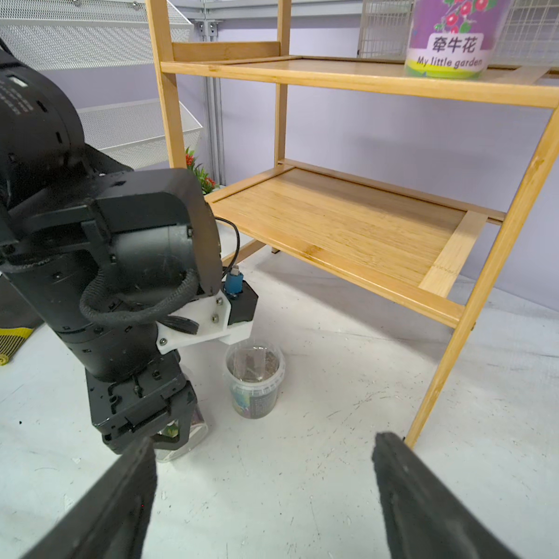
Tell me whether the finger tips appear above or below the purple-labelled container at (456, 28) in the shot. below
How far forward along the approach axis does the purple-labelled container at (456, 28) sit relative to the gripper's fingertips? about 7.1 inches
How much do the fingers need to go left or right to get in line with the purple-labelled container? 4.7 inches right
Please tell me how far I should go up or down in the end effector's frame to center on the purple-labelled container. 5.1 inches up
